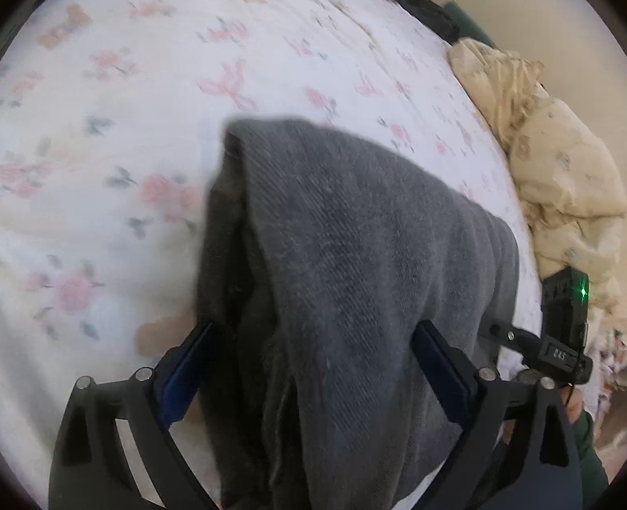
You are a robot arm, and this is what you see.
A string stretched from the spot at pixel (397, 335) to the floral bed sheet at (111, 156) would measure 175 mm.
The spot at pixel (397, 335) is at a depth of 94 mm.
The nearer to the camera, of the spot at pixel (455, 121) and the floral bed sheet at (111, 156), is the floral bed sheet at (111, 156).
